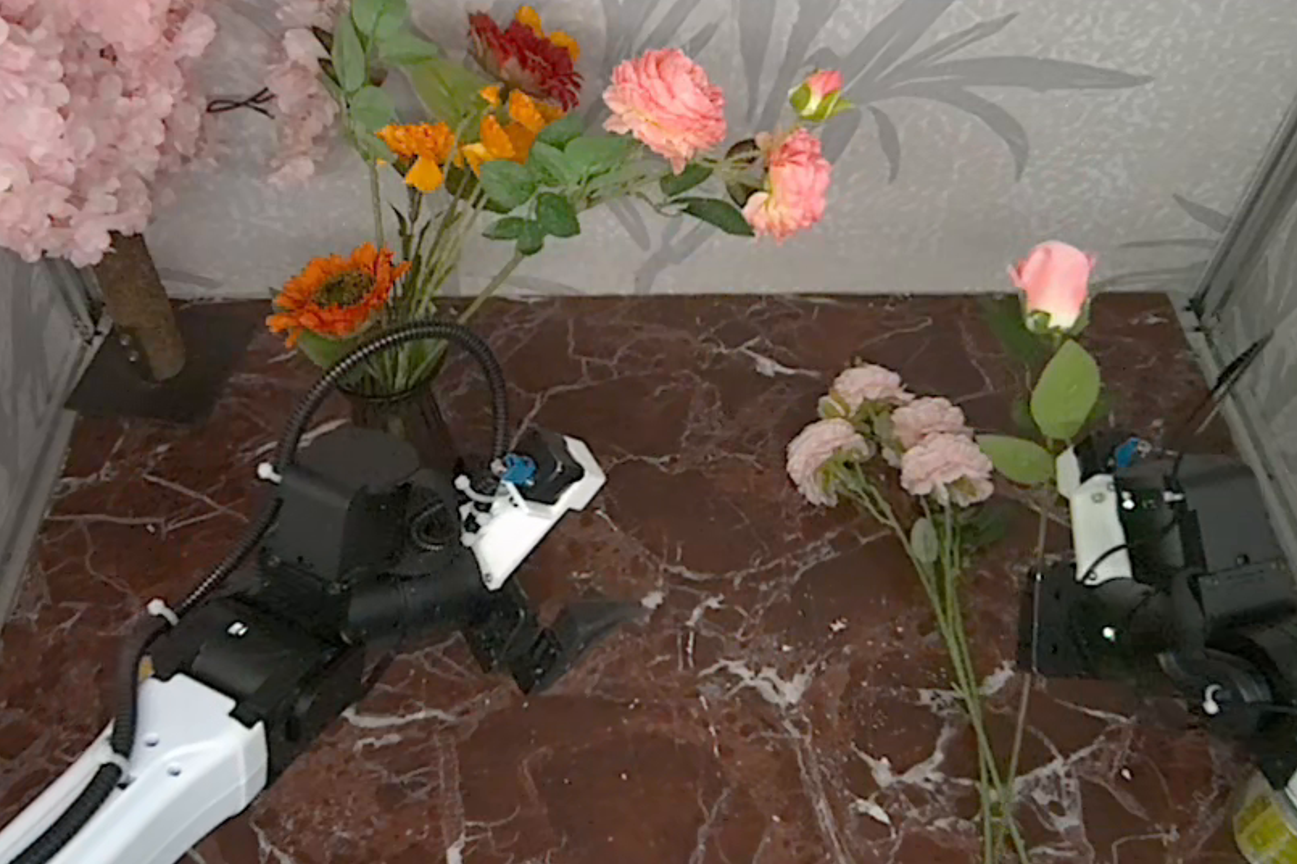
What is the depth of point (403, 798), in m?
0.900
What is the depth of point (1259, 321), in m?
1.218
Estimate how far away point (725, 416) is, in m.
1.141
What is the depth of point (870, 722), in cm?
94.1
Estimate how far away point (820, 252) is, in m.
1.234
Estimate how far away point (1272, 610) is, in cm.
58.5
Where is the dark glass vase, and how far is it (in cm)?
(379, 432), 63.7 cm
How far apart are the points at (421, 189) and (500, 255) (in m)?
0.354
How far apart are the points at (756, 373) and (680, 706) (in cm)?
36.3
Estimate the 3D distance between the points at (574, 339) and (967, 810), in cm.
57.5
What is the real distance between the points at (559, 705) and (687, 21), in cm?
59.2
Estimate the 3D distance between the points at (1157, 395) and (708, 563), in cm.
49.1
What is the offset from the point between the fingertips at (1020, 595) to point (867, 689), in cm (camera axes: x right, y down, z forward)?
-6.8, 10.1, 15.7
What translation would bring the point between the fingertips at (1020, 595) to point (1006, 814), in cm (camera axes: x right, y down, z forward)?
2.0, 17.8, 8.6
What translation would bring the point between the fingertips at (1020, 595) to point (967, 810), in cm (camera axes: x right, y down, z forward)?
-0.6, 17.7, 9.5
